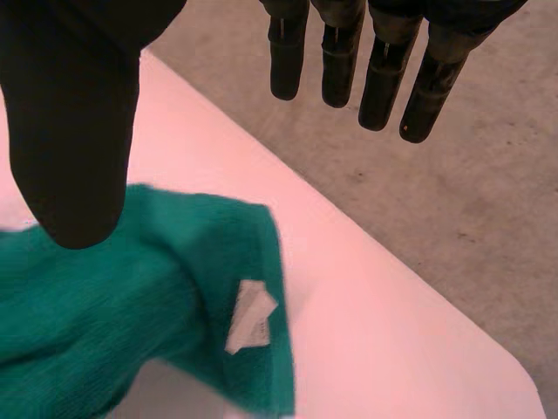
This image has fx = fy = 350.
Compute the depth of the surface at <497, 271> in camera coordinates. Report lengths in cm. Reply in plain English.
About 57.1 centimetres.

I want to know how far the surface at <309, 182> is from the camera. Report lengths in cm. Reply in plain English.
The camera is 67.7 centimetres from the surface at <309, 182>.

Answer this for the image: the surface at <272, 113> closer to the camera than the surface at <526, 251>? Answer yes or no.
No

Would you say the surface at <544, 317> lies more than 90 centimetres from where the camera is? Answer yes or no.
No

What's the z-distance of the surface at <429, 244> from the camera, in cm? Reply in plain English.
The depth is 60.8 centimetres.

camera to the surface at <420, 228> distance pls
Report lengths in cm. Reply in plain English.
60.8 centimetres.

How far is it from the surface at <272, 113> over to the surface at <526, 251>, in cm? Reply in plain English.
approx 49.8 centimetres

